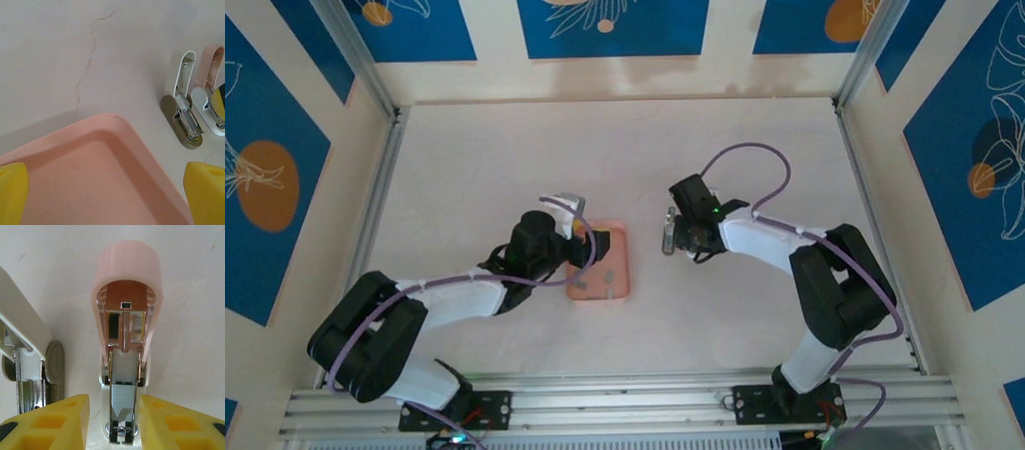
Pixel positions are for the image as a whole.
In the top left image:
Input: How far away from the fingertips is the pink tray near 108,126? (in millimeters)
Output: 110 mm
